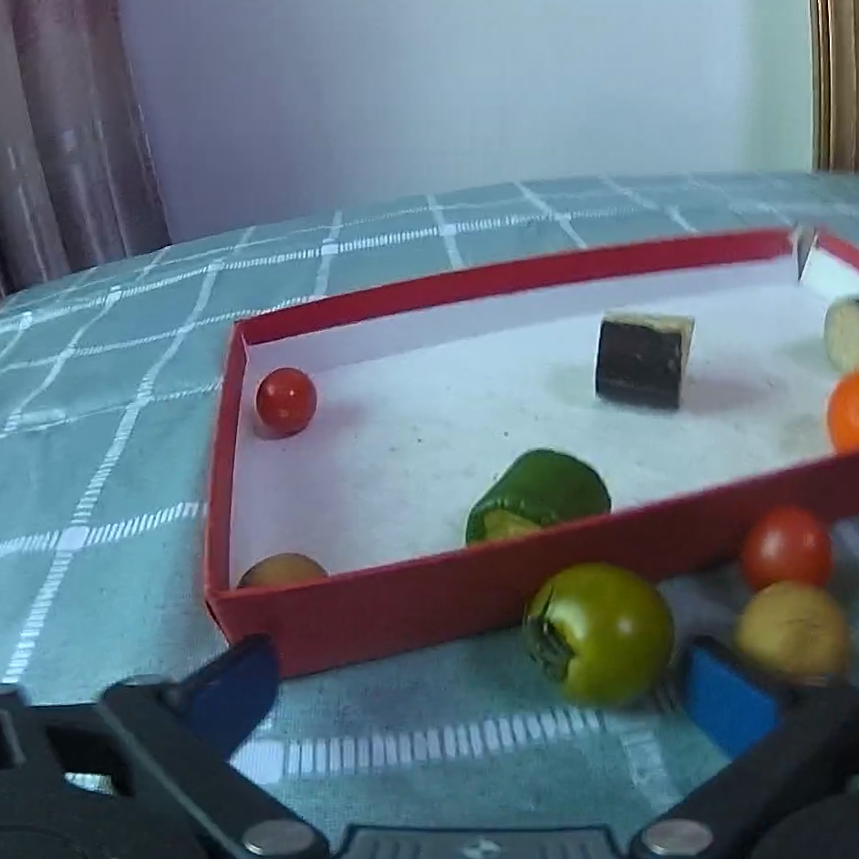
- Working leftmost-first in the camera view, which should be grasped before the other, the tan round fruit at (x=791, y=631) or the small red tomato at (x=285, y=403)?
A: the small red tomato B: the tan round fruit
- A
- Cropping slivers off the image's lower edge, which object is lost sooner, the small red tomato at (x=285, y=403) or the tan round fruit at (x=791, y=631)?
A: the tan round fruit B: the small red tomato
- A
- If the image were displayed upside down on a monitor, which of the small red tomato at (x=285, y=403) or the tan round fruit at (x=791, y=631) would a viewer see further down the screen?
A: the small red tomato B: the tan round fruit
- A
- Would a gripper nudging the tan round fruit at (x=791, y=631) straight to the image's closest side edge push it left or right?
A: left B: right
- B
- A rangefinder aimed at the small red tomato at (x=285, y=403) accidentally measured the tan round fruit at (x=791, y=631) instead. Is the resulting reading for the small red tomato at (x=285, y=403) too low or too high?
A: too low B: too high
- A
